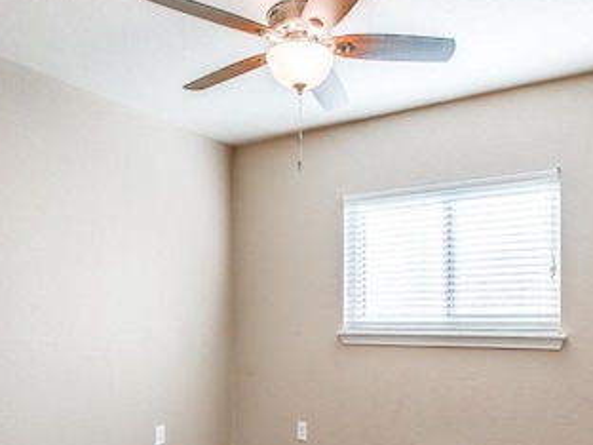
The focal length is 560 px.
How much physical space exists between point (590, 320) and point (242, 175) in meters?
2.53

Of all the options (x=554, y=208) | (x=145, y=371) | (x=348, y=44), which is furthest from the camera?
(x=145, y=371)

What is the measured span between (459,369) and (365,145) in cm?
150

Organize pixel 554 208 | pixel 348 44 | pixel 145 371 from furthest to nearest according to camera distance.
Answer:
pixel 145 371 > pixel 554 208 > pixel 348 44

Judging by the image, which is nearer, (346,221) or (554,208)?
(554,208)

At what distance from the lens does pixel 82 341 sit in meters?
3.12

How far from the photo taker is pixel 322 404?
3495mm

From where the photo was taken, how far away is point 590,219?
108 inches

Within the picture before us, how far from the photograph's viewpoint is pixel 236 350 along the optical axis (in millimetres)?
3988

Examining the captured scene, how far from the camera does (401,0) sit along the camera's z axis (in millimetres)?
2317

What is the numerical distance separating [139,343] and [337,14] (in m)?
2.32

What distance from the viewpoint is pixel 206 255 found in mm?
3933

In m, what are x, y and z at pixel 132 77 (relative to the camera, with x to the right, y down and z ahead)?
(-0.84, -0.73, 3.13)

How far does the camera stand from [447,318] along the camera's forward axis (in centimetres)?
312

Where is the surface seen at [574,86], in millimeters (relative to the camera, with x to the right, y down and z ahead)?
(1428, -674, 2891)

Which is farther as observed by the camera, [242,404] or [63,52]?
[242,404]

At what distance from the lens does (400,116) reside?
11.4 ft

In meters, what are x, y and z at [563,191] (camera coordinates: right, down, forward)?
(1.37, -0.15, 2.83)

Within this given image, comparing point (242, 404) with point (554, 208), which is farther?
point (242, 404)

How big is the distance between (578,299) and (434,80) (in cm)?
135

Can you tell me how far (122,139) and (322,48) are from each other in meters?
1.86

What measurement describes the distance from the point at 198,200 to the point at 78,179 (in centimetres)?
88

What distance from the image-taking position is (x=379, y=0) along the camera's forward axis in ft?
7.61
